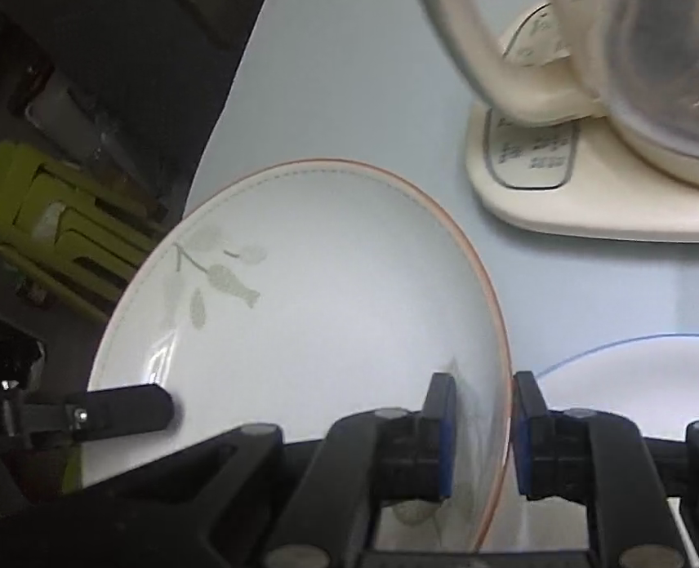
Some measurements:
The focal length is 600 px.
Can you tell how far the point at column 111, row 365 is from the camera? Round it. around 22 cm
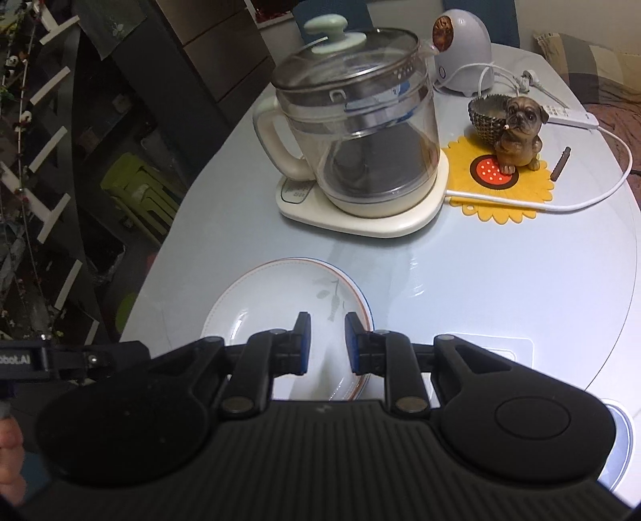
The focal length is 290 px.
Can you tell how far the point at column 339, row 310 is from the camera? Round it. around 28 cm
